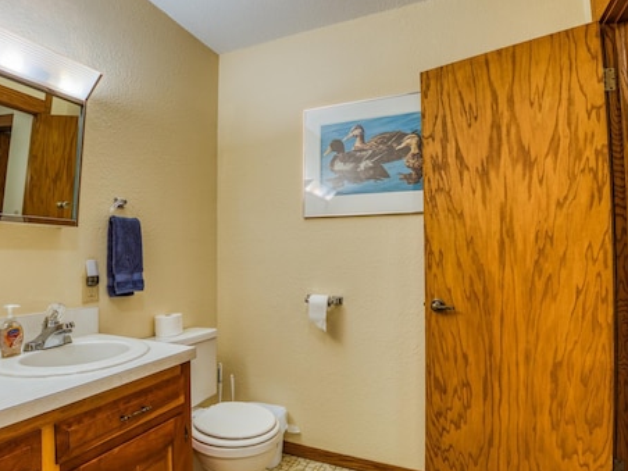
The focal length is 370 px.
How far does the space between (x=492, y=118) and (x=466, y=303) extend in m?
0.83

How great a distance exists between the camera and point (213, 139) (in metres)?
2.40

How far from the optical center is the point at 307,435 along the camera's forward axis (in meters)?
2.10

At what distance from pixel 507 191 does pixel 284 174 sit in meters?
1.22

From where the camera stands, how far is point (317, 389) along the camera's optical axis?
6.87 ft

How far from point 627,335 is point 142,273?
6.83 feet

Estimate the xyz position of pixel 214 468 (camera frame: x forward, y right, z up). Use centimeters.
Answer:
(152, -42, -99)

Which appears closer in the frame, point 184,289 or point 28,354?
point 28,354

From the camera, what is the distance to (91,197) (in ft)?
5.36

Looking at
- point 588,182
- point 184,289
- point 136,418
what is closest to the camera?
point 136,418

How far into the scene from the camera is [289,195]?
223cm

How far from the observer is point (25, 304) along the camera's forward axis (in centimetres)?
138

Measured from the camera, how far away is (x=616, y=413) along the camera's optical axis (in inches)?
56.2

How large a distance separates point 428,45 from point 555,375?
169 centimetres

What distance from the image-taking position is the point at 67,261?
1.53 metres

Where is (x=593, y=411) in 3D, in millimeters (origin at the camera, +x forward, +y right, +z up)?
(1425, 1095, -693)

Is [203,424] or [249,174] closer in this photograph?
[203,424]

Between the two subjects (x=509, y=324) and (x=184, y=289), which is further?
(x=184, y=289)

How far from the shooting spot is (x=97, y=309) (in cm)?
163

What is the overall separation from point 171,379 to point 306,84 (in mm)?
1765

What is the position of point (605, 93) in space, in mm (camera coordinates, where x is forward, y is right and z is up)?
(1484, 1143, 554)

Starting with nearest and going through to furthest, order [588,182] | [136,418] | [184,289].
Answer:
[136,418], [588,182], [184,289]

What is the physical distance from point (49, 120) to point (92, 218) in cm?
42
